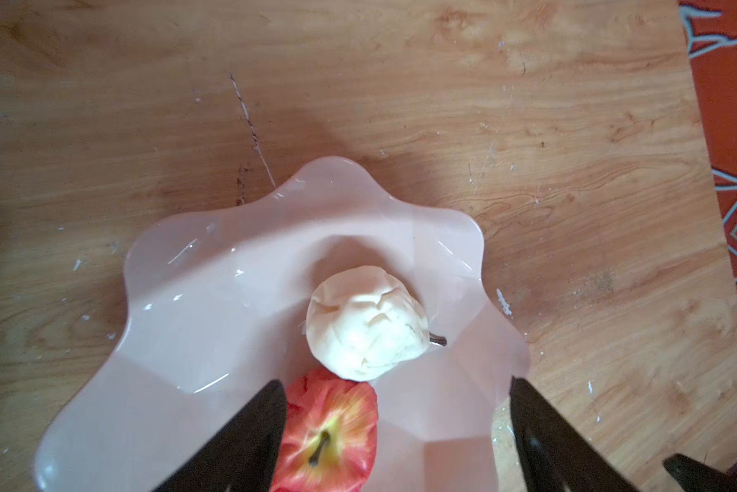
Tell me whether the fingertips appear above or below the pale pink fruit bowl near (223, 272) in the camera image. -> Below.
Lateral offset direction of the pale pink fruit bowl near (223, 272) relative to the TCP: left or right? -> Left.
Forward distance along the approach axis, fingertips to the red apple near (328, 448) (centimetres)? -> 2.4 centimetres.
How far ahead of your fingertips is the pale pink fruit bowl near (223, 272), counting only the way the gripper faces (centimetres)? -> 8.1 centimetres.
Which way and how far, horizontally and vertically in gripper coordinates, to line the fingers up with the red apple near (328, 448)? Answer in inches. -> Left 1.4 inches and down 2.9 inches.
